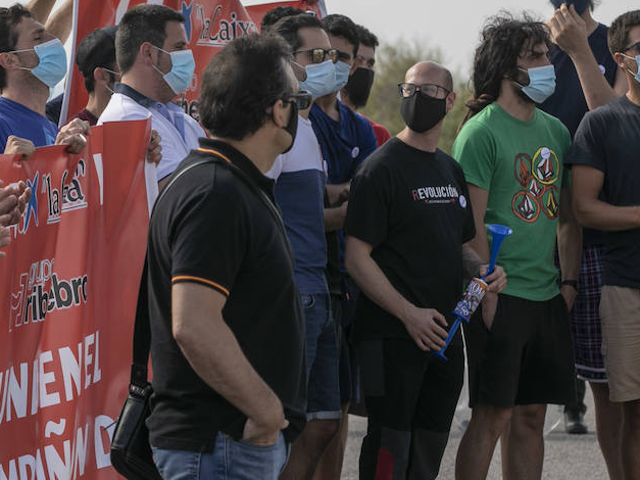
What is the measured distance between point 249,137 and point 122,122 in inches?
151

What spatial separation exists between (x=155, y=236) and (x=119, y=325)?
387 cm

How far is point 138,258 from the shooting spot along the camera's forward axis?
1228 cm

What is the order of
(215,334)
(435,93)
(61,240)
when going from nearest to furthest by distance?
(215,334), (61,240), (435,93)

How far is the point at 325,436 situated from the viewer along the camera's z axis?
1400cm

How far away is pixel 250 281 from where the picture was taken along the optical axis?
8154 millimetres

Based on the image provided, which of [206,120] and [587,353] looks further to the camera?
[587,353]

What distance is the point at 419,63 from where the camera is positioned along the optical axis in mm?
14485

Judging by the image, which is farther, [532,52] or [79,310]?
[532,52]

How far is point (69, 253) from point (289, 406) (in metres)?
3.34

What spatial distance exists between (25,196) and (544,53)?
4.61 metres

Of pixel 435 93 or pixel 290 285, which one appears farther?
pixel 435 93

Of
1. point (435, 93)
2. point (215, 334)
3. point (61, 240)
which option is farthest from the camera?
point (435, 93)

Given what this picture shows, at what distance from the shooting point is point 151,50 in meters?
13.0

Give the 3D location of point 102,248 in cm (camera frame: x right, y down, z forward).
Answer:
(-88, 3, 1203)

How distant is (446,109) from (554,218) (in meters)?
1.12

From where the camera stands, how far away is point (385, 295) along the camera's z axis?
13362 mm

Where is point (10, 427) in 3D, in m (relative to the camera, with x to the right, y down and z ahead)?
(-1.14, 0.69, 10.94)

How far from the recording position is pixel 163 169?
12.7 meters

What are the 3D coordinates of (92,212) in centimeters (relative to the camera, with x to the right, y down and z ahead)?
(-91, -11, 1186)

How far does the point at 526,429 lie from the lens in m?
14.6

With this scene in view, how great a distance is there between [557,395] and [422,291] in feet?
4.44

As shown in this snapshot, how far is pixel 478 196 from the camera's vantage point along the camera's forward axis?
14.4 metres
